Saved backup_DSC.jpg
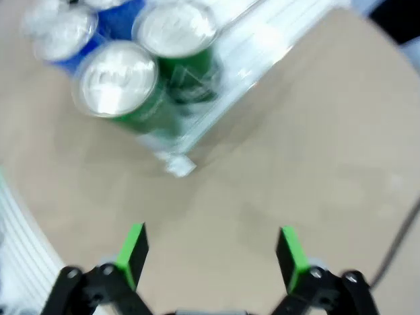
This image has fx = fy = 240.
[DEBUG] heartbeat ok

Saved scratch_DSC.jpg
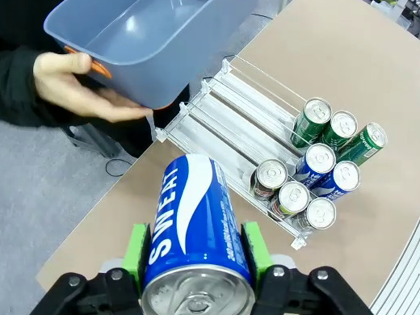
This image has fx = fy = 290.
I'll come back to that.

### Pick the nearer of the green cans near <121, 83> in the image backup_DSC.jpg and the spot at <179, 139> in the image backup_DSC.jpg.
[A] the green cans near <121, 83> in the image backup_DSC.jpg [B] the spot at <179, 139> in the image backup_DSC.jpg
A

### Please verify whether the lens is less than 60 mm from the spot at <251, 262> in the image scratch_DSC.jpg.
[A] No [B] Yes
A

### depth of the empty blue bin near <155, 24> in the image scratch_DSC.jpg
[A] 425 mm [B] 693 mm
A

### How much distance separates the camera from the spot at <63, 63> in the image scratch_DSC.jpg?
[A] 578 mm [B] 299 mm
B

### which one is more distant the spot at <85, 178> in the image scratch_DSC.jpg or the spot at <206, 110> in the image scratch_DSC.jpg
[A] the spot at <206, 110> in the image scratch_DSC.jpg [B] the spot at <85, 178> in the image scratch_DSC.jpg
B

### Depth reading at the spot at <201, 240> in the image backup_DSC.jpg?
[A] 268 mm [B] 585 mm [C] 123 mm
A

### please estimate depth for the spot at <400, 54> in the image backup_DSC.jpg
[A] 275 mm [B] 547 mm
A

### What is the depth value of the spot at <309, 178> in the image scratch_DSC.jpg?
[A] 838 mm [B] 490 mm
B

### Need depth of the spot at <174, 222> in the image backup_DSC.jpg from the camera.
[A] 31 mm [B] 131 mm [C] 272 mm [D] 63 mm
C

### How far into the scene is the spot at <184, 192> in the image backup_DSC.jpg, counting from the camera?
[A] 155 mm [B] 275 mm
B

